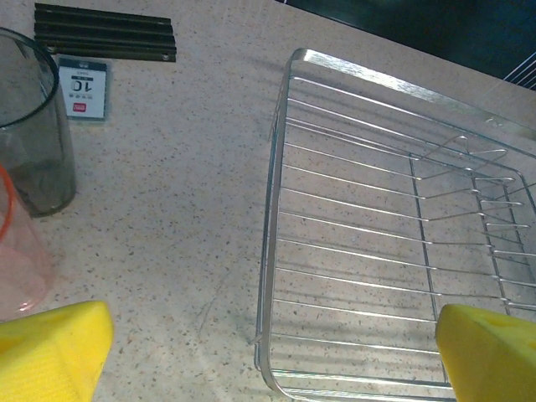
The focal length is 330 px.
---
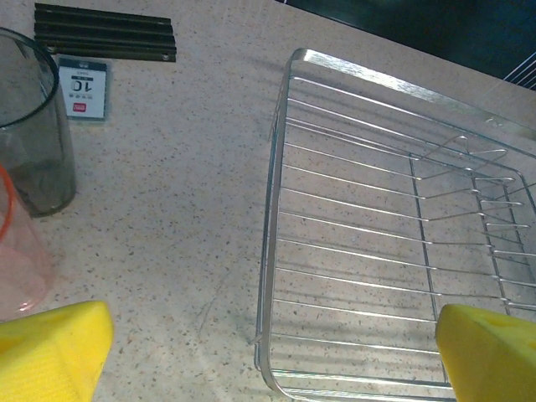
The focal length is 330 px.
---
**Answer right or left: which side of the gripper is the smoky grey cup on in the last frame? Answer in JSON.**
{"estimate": "left"}

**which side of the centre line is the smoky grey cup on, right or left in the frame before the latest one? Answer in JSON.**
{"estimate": "left"}

